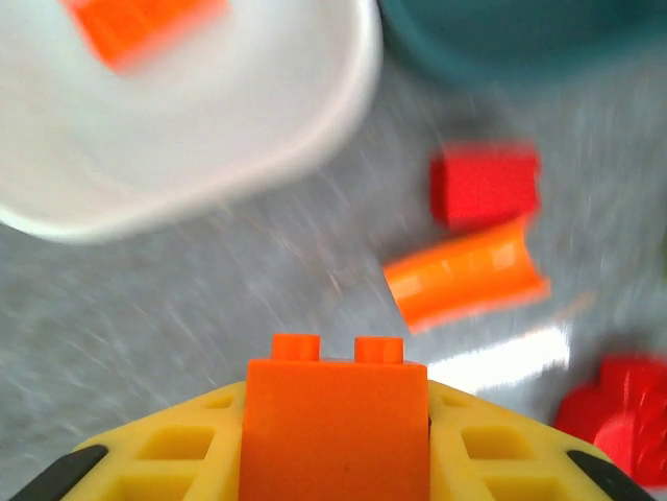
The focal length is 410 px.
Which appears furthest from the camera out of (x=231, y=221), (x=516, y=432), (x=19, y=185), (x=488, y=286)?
(x=231, y=221)

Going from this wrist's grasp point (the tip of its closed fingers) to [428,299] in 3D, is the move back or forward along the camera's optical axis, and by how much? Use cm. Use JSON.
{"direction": "forward", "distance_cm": 10.7}

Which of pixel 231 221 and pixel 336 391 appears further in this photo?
pixel 231 221

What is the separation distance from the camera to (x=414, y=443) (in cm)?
6.7

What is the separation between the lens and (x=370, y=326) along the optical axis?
219 millimetres

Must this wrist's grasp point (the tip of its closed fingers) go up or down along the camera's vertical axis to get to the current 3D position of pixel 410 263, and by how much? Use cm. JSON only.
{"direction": "up", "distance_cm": 2.9}

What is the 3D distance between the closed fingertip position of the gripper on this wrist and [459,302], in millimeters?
120

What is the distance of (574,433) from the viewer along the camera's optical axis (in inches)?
8.03

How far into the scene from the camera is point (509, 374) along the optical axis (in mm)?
222

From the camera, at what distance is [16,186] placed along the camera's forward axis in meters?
0.155

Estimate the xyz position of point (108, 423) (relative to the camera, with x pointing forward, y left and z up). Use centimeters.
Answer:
(23.0, 12.4, -9.7)

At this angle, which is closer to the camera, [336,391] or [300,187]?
[336,391]

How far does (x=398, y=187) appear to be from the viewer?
208 mm

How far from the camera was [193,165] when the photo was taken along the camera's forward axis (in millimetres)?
202

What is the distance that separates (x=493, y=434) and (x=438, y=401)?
0.012m

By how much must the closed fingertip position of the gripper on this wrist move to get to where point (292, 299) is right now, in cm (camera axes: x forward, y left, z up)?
(12.4, 2.0, 1.0)

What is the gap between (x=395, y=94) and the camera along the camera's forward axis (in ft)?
0.660

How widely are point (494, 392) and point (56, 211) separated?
0.226 metres

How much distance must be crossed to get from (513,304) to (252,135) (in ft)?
0.525

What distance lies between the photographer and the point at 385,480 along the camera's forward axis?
0.065m

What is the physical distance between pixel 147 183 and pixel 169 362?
0.097 meters

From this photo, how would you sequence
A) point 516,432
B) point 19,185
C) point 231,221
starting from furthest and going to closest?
point 231,221 → point 19,185 → point 516,432

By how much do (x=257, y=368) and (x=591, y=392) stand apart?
0.705ft

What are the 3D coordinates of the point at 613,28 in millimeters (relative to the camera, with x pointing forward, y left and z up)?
(191, -134, 105)

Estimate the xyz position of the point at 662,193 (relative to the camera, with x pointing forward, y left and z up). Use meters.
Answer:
(0.206, -0.169, 0.029)

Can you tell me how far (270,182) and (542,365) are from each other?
0.575ft
